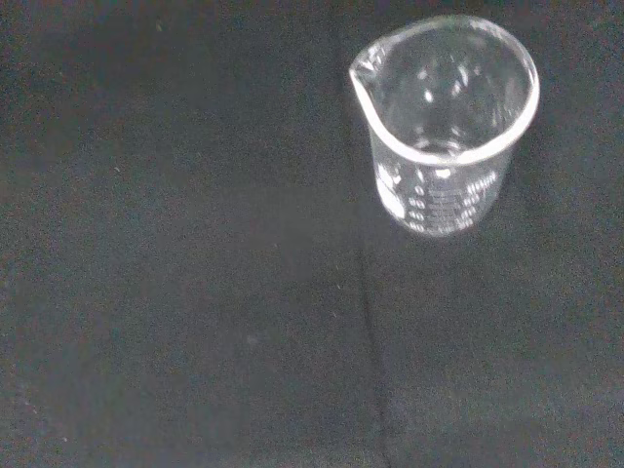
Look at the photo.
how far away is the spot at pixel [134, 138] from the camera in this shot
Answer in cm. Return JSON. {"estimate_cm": 29.7}
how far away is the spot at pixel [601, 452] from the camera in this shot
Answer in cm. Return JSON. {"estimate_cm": 22.0}
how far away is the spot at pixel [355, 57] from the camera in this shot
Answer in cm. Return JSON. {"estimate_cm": 29.3}
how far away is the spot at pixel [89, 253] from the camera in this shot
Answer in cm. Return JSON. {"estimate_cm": 27.9}
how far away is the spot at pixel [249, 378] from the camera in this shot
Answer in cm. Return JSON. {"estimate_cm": 24.9}
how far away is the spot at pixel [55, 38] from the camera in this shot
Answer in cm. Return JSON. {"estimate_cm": 32.5}
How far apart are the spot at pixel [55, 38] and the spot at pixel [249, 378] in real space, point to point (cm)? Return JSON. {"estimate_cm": 21.5}
